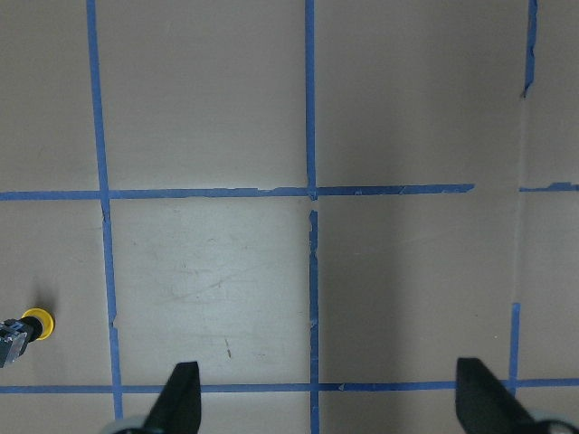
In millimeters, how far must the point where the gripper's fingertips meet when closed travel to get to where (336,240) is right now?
336

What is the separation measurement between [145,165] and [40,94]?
5.56 inches

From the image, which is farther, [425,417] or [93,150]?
[425,417]

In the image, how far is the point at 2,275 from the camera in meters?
0.50

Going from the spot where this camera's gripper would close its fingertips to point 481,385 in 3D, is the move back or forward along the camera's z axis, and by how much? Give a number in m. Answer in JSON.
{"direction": "back", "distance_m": 0.035}

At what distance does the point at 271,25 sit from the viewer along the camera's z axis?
1.520ft

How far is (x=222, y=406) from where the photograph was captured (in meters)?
0.52

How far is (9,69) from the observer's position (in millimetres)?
470

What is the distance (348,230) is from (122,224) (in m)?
0.27

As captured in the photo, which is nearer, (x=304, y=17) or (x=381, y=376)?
(x=304, y=17)

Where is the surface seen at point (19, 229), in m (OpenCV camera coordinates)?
(-0.321, 0.012, 0.493)

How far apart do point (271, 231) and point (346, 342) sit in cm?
16.3

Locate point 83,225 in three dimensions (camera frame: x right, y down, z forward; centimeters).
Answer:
(-24.4, 0.8, 49.2)

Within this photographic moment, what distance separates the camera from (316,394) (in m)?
0.52

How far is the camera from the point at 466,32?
46.3cm

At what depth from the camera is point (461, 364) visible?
0.14m

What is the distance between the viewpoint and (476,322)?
50.4 cm

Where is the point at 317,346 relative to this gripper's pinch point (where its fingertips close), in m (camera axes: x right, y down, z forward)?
(0.018, 0.098, 0.348)

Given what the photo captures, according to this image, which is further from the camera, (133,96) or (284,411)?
(284,411)

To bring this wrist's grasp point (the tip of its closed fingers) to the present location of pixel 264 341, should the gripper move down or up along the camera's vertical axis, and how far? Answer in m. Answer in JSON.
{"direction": "down", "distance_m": 0.091}

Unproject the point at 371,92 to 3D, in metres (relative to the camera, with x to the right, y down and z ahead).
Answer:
(0.089, -0.142, 0.472)

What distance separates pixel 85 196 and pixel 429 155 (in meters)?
0.40

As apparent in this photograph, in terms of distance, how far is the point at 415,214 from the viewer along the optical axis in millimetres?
488

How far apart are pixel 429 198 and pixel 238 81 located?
0.26 meters

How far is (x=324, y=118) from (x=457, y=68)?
0.518 ft
